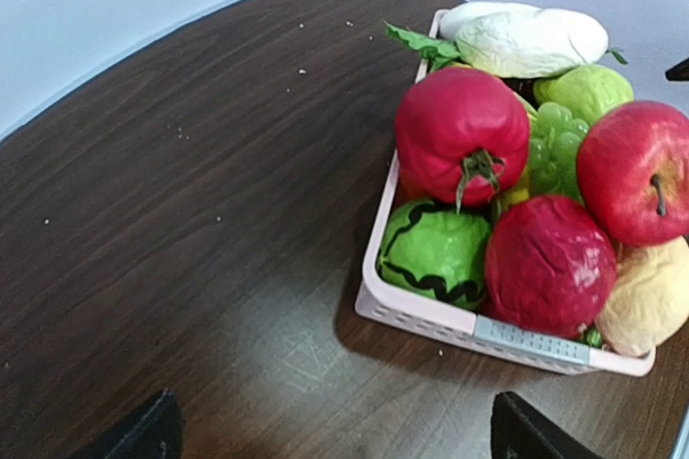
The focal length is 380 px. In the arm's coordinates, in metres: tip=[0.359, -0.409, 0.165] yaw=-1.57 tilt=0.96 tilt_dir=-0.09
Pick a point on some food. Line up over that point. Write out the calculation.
Food: at (634, 152)
Spot straight below the gripper: (307, 420)
Gap right in the image ≈ 0.135 m
Gap up in the image ≈ 0.094 m
Image right, in the arm's axes = (cos(yaw), sin(yaw)) = (cos(-1.57), sin(-1.57)) = (0.001, -1.000)
Image up, in the arm's axes = (-sin(yaw), cos(yaw)) = (1.000, 0.001)
Move = gap right × image right + gap up × image up = 0.135 × (0.001, -1.000) + 0.094 × (1.000, 0.001) = (0.094, -0.135) m
New position = tip + move = (0.359, -0.409) + (0.094, -0.135) = (0.453, -0.544) m
Length of the move = √(0.094² + (-0.135)²) = 0.165 m
Already lined up (within 0.02 m)? 0.165 ≥ 0.02, so no
